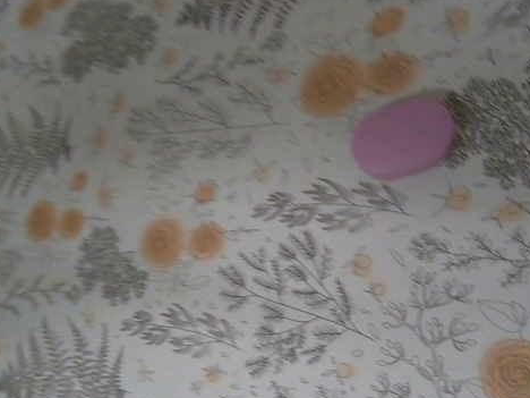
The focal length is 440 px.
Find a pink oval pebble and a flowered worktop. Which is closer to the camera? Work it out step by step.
Pink oval pebble: pixel (403, 137), depth ~ 25.9 cm
Flowered worktop: pixel (71, 277), depth ~ 38.9 cm
Compare the depths: 25.9 < 38.9
Closer: pink oval pebble
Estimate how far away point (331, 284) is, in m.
0.290
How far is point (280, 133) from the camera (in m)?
0.322
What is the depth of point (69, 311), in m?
0.385
